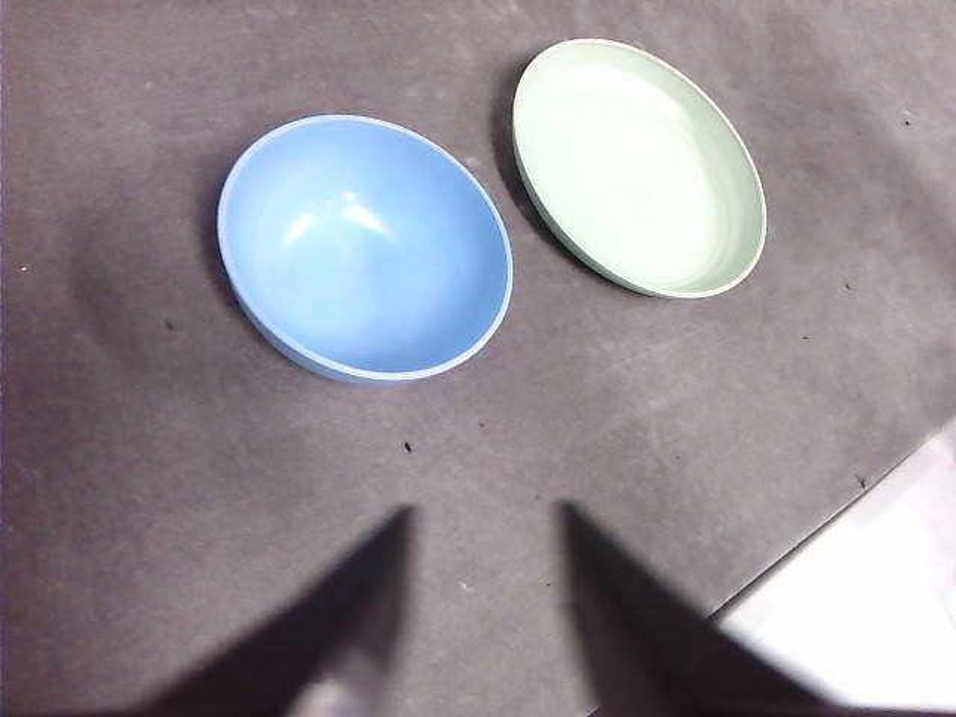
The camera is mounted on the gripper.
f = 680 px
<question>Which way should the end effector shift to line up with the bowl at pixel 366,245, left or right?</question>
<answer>Left, judging by the image.</answer>
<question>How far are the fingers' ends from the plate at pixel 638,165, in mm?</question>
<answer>The gap is 412 mm.</answer>
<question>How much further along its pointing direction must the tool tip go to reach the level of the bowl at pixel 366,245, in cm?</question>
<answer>It's 25.1 cm.</answer>
